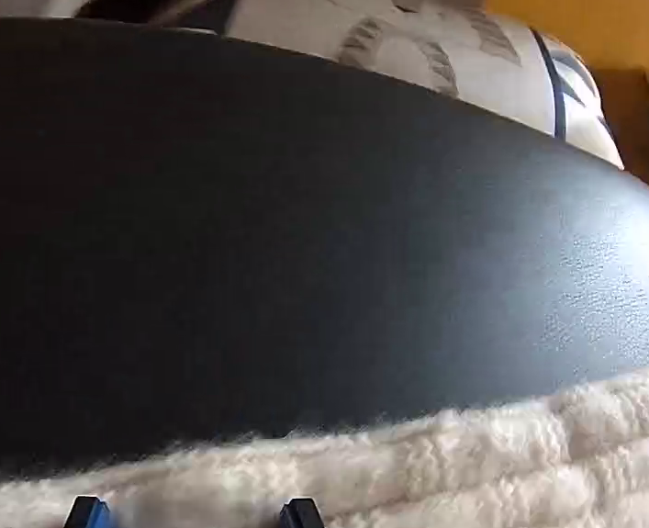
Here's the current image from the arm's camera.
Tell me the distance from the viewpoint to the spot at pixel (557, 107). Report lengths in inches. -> Depth: 20.5 in.
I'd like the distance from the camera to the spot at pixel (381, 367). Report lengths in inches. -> Its depth is about 6.5 in.
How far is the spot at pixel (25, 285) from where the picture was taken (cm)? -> Maybe 15.9 cm.
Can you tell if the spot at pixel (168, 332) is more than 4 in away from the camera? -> Yep
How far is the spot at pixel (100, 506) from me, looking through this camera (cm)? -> 10.5 cm, roughly.
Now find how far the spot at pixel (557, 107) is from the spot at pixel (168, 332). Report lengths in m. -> It comes to 0.495 m.
